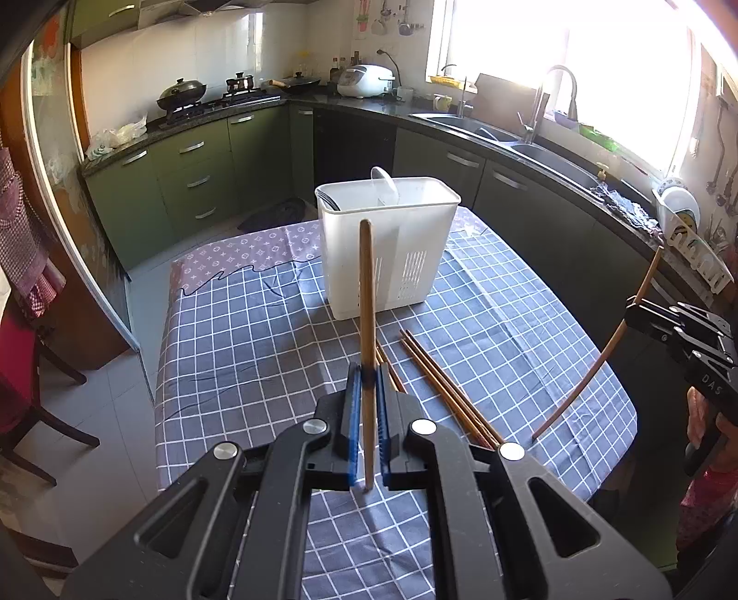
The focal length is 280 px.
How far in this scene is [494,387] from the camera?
11.95 inches

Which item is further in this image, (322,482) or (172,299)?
(172,299)

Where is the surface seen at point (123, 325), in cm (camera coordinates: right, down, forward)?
(-110.1, 10.4, 93.1)

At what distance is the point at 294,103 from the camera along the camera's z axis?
1.331 metres

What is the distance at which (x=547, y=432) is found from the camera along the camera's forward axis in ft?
0.856

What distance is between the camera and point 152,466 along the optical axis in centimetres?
71.9

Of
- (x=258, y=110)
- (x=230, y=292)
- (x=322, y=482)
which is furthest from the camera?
(x=258, y=110)

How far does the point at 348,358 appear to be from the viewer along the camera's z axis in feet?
1.058

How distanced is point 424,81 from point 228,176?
1297 mm

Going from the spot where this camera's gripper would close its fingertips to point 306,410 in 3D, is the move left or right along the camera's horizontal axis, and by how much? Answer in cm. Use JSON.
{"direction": "left", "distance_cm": 6.3}

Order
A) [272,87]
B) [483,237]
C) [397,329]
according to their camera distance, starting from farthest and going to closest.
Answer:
[272,87], [483,237], [397,329]

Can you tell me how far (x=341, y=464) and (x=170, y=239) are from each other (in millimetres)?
1862

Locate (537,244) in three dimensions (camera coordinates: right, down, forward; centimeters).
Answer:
(55.5, -18.9, 79.3)

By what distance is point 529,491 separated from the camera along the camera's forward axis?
50 mm

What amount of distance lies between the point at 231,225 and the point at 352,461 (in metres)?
1.939

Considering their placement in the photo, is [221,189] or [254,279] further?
[221,189]

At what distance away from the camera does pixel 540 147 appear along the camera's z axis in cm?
93.8

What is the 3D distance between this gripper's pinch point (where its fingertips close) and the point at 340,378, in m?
0.183

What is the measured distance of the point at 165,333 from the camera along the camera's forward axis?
1.105ft

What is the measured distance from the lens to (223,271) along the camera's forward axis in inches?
16.17

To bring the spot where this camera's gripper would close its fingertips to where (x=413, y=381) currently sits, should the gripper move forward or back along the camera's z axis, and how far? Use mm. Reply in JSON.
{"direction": "forward", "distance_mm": 177}

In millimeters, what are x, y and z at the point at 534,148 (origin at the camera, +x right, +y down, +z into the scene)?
(722, -661, 930)

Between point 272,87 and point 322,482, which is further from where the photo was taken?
point 272,87

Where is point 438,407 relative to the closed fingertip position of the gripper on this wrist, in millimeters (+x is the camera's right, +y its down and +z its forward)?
(79, 79, 157)

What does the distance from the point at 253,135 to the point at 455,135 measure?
1.213 m

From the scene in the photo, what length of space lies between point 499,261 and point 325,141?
49.62 inches

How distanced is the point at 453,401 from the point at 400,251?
0.172m
